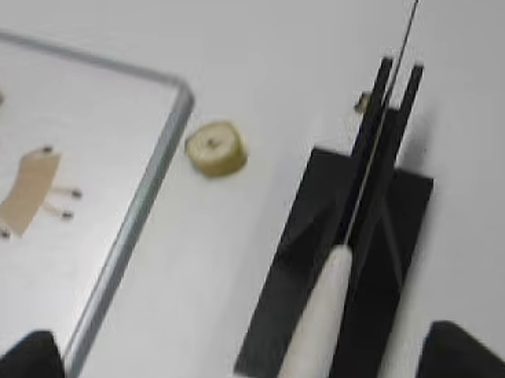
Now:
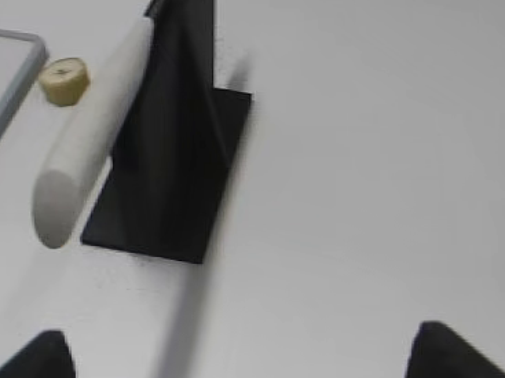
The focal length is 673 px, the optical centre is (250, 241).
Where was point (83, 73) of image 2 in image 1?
[236, 147]
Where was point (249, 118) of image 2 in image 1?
[429, 211]
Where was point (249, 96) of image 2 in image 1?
[431, 182]
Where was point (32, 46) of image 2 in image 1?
[176, 94]
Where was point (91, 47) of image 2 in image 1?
[241, 89]
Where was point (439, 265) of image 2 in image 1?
out of view
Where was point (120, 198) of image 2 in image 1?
out of view
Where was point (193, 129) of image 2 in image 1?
[365, 263]
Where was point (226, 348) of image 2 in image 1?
out of view
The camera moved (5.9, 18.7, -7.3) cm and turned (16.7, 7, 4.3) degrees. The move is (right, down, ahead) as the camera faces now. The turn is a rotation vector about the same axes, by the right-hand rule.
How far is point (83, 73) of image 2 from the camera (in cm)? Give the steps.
Same point in image 1: (236, 147)
Lens distortion: small
Without the rotation = (236, 147) rotated by (-16.7, -7, -4.3) degrees = (153, 349)
Parallax in y = 349 - 73 = 276 px
Pixels from centre = 349 - 241 = 108 px
Depth = (focal length × move down - pixels from centre × move ahead) / parallax = (673 × 18.7 - 108 × (-7.3)) / 276 = (12585.1 - (-788.4)) / 276 = 13373.5 / 276 = 48.5 cm
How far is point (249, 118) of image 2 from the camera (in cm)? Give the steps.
Same point in image 1: (429, 211)
Lens distortion: small
Without the rotation = (429, 211) rotated by (-16.7, -7, -4.3) degrees = (351, 398)
Parallax in y = 398 - 118 = 280 px
Pixels from centre = 398 - 241 = 157 px
Depth = (focal length × move down - pixels from centre × move ahead) / parallax = (673 × 18.7 - 157 × (-7.3)) / 280 = (12585.1 - (-1146.1)) / 280 = 13731.2 / 280 = 49.0 cm
